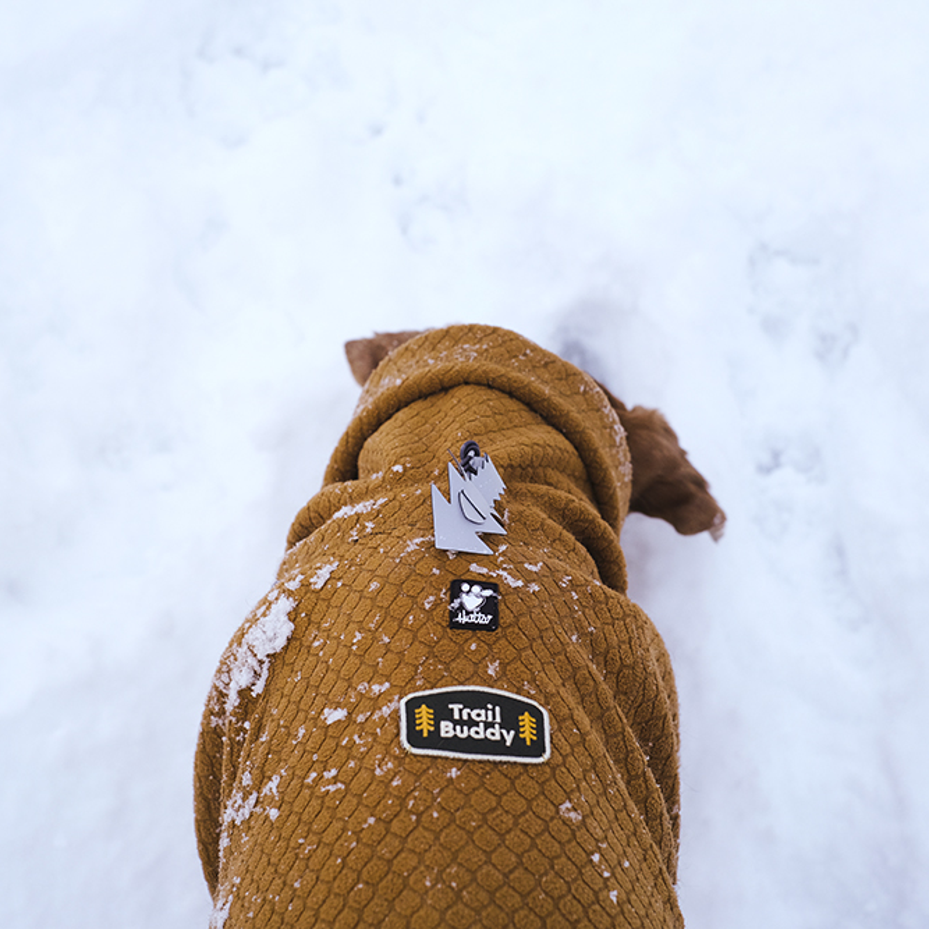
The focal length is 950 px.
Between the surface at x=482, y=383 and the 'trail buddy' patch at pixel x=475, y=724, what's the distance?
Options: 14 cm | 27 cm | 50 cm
27 cm
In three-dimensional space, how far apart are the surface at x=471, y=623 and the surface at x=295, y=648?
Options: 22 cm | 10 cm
10 cm
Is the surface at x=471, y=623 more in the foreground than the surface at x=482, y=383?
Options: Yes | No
Yes
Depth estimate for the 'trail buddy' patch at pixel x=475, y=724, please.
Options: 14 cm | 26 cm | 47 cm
47 cm
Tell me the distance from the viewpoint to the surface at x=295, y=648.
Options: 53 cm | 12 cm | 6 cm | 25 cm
53 cm
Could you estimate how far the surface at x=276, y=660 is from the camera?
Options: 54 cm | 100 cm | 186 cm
54 cm
